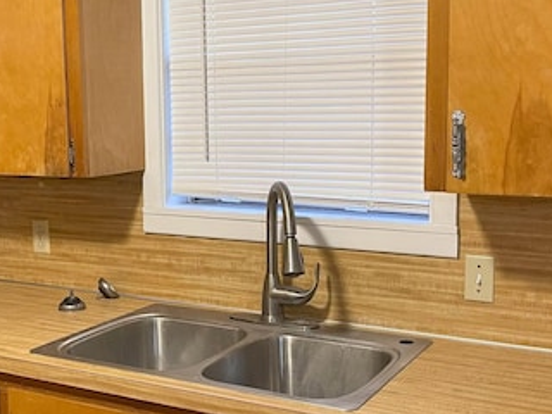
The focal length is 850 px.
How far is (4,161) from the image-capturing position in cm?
228

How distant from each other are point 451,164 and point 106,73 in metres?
1.02

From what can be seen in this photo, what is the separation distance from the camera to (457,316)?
2081mm

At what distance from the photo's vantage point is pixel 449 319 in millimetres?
2089

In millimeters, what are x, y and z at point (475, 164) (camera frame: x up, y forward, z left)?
(83, 1713, -391)

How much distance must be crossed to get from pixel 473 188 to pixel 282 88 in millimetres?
740

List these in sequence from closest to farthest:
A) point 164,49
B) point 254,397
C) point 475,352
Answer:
1. point 254,397
2. point 475,352
3. point 164,49

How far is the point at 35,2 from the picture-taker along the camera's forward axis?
7.15 feet

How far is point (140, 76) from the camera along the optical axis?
243 cm

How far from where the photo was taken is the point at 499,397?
1.68m

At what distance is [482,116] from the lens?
1698mm

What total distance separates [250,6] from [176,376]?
1057 mm

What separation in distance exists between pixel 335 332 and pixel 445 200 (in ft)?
1.39

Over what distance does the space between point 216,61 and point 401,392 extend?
3.63 ft

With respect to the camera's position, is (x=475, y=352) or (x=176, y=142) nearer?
(x=475, y=352)

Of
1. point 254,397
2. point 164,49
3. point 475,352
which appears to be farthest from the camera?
point 164,49

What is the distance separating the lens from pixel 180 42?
241cm

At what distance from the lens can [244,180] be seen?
2378mm

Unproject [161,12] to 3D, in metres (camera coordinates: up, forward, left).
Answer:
(0.55, 2.39, 0.33)

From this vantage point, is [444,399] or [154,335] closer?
[444,399]

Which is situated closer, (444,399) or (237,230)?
(444,399)

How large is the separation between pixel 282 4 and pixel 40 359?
3.64 feet

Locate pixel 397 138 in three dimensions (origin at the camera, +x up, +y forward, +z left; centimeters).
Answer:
(17, 217, -30)
